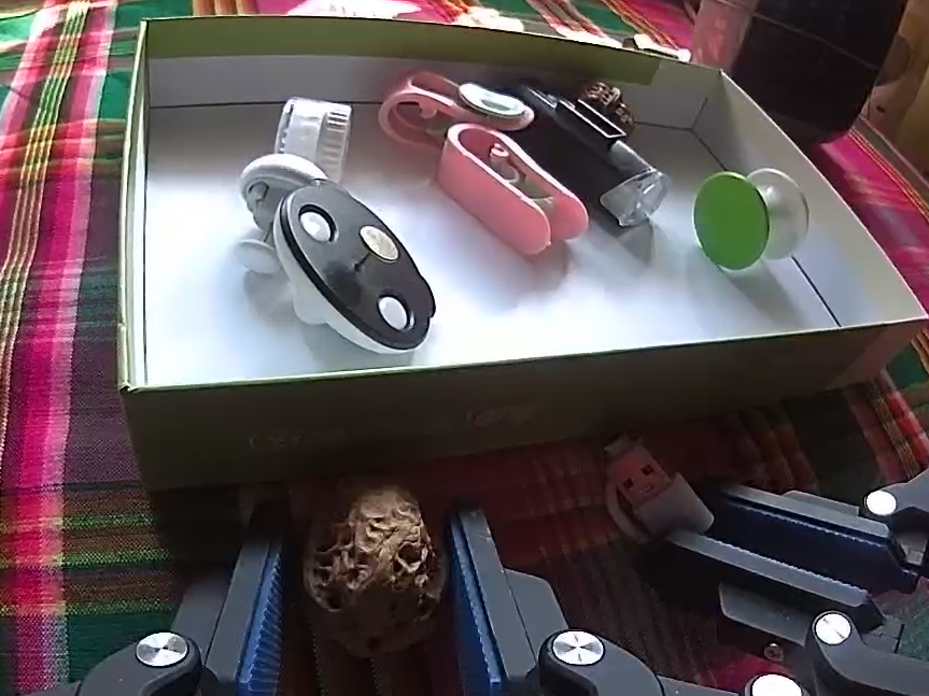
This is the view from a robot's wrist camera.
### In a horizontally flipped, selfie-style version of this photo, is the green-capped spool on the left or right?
Left.

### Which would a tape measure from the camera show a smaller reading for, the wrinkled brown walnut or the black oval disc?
The wrinkled brown walnut.

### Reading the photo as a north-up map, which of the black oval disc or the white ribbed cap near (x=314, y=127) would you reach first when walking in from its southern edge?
The black oval disc.

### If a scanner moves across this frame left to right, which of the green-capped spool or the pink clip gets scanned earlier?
The pink clip.

